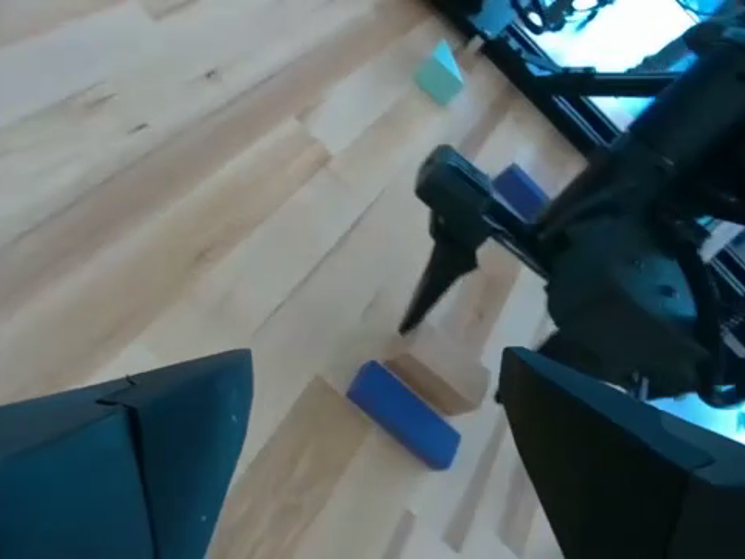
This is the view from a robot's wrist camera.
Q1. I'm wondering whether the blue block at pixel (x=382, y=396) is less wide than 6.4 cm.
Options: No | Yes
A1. Yes

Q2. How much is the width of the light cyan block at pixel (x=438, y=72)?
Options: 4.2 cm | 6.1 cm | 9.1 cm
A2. 4.2 cm

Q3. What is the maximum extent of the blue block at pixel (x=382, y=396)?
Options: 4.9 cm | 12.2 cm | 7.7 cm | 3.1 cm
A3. 7.7 cm

